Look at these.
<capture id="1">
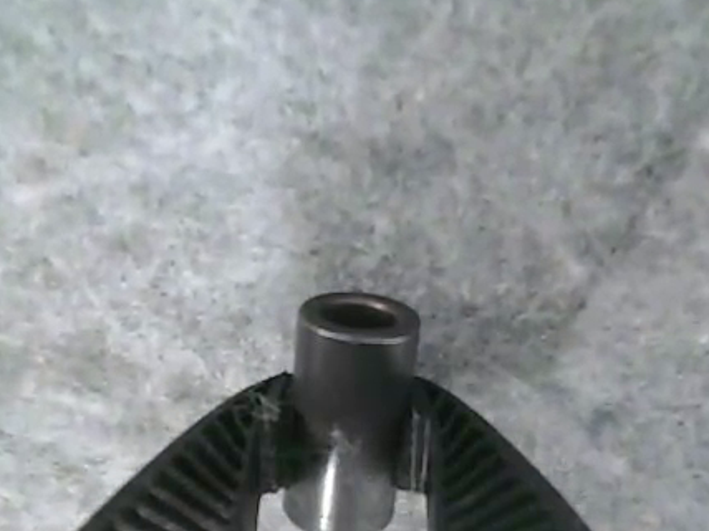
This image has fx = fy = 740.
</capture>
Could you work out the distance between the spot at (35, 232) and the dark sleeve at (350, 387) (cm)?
5.9
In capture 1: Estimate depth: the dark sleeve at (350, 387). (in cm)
10.8
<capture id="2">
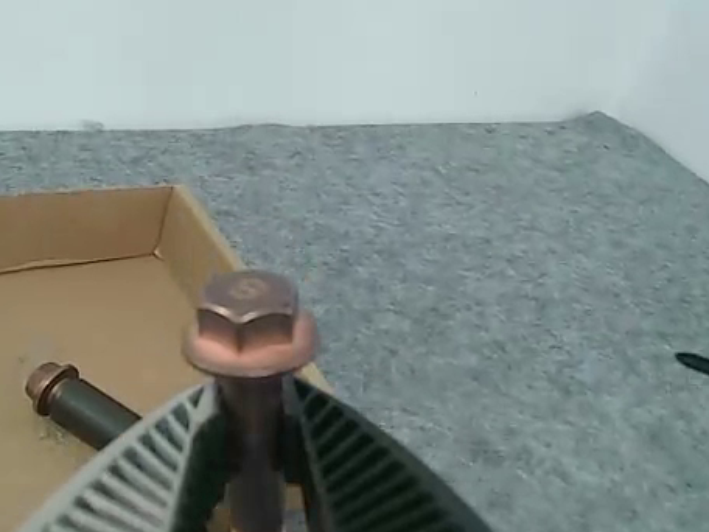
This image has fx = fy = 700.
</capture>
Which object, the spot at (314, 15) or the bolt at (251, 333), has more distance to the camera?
spot at (314, 15)
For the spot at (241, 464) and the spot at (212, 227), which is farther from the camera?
spot at (212, 227)
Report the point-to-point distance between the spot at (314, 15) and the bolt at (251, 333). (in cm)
44.4
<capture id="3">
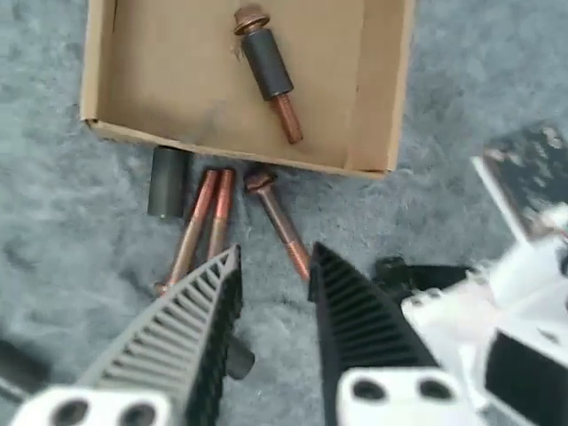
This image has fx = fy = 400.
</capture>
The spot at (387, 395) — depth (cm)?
7.2
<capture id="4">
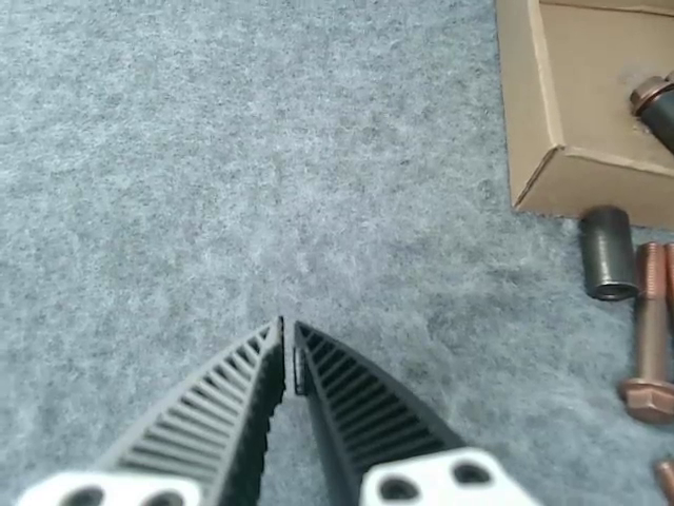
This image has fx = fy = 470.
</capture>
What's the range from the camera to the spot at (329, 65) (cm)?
23.1
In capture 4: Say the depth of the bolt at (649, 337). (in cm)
16.4
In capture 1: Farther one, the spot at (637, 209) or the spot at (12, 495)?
spot at (12, 495)
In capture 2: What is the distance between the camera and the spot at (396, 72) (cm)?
57.7
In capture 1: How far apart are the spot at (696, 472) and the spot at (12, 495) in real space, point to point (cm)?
13.0
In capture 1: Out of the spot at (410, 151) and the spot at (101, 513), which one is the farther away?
spot at (410, 151)
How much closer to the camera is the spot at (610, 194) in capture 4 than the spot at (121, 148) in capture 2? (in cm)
28.6
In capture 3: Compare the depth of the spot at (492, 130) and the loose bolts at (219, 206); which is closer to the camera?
loose bolts at (219, 206)
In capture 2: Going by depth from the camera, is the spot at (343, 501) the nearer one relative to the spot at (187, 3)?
Yes.
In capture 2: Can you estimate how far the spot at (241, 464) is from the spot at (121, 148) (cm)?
39.4
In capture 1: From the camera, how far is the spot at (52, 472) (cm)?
14.5
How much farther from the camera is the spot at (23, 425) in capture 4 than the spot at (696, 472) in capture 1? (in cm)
2.8
